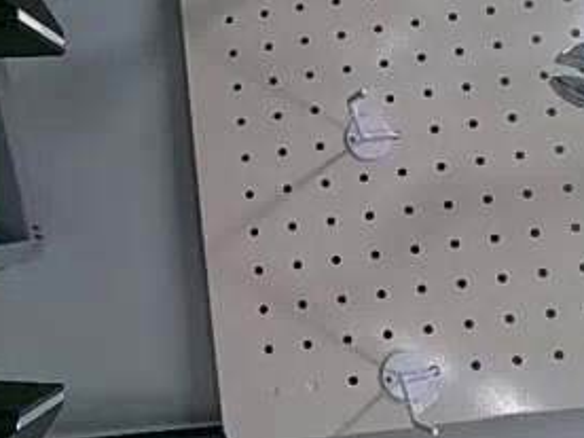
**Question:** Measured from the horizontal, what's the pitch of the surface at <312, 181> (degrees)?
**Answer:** 0°

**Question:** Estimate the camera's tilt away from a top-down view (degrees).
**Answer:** 8°

